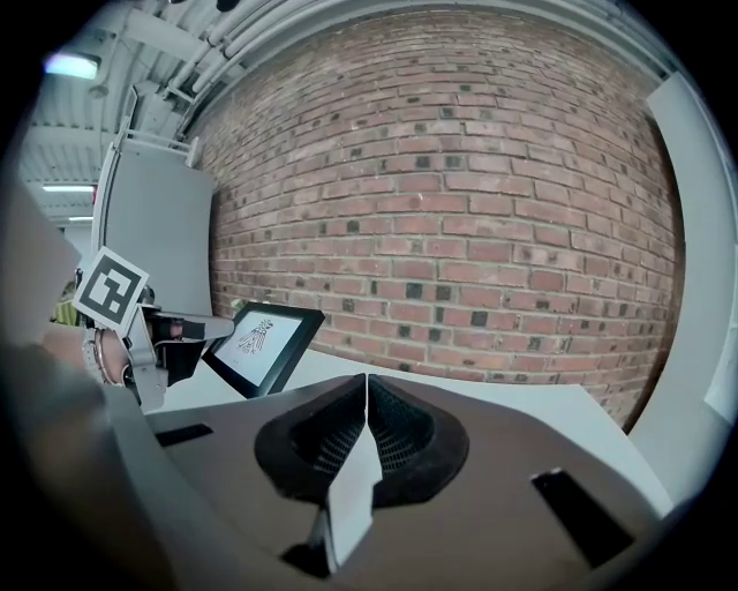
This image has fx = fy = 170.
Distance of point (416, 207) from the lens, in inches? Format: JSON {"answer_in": 16.3}
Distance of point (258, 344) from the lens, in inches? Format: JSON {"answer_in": 7.3}
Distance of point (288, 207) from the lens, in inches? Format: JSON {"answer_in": 21.5}
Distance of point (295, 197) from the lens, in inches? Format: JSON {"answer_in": 20.9}
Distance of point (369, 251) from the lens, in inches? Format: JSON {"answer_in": 18.7}
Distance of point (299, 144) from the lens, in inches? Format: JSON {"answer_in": 19.6}
